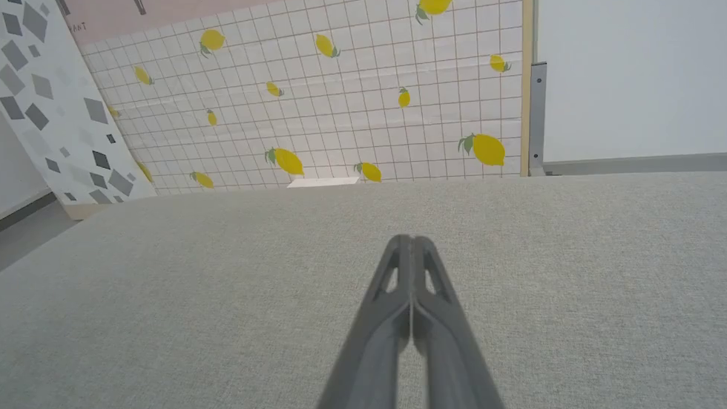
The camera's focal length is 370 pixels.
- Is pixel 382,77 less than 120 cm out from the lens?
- yep
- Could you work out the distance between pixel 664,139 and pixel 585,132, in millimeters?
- approx. 210 mm
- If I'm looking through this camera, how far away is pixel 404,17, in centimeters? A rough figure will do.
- approx. 83 cm
